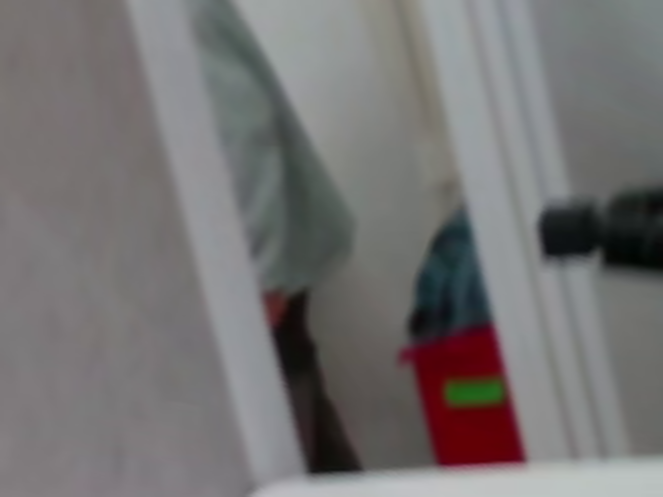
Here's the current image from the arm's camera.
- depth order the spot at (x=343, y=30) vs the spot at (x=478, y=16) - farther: spot at (x=343, y=30)
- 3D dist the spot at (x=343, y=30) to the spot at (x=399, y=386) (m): 0.8
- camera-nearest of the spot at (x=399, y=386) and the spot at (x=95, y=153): spot at (x=95, y=153)
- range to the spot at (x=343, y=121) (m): 2.7
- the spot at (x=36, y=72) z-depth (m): 1.0
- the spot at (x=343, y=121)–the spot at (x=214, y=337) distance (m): 1.6
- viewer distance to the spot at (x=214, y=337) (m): 1.2
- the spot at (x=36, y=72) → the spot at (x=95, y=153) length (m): 0.1
